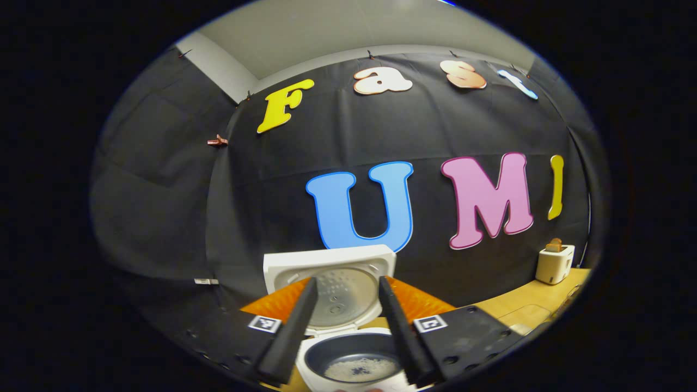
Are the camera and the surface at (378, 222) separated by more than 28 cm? Yes.
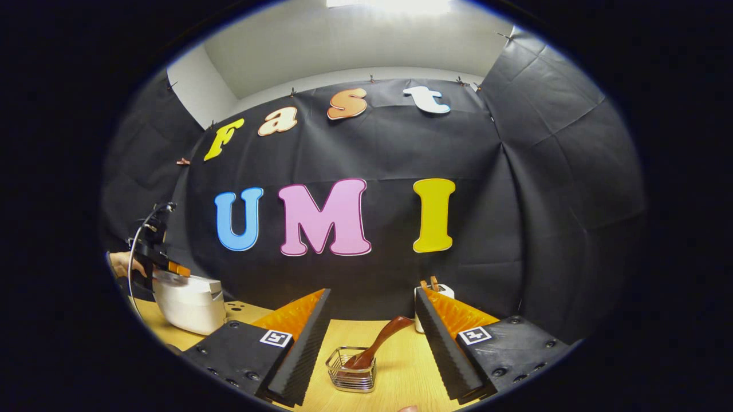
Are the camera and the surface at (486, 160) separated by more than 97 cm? No.
